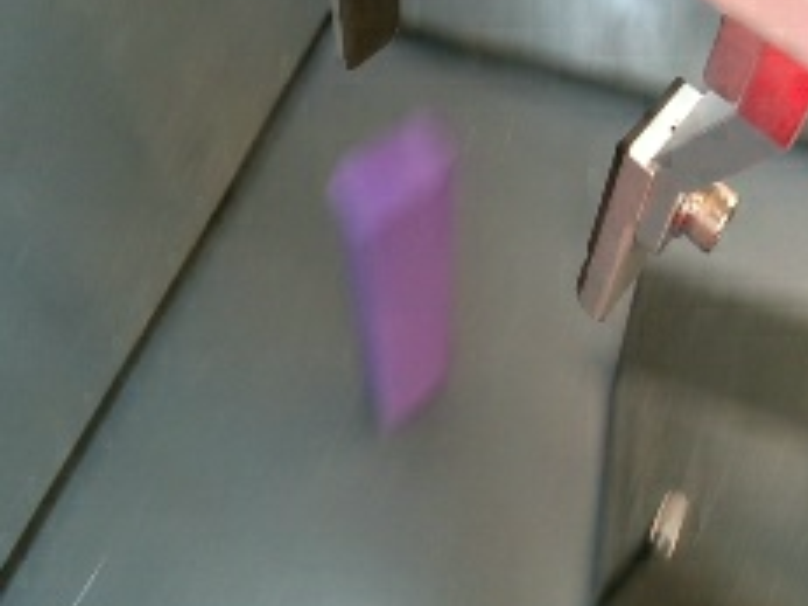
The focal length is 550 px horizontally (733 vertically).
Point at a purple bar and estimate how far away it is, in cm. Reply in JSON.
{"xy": [390, 197], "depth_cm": 16.0}
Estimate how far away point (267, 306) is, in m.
0.262
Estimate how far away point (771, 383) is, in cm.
22.5
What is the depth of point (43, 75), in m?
0.231
